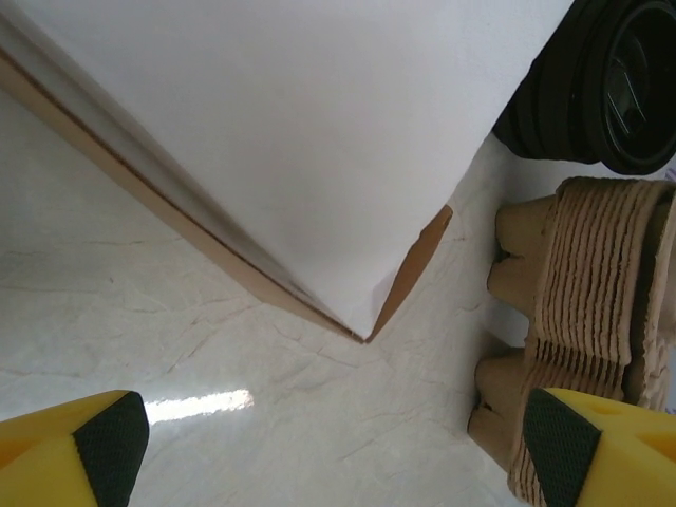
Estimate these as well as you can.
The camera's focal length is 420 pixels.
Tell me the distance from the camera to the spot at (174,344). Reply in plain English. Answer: 14.6 centimetres or so.
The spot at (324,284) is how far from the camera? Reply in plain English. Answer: Depth: 11.1 centimetres.
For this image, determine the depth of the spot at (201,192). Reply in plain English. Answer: About 8.5 centimetres from the camera.
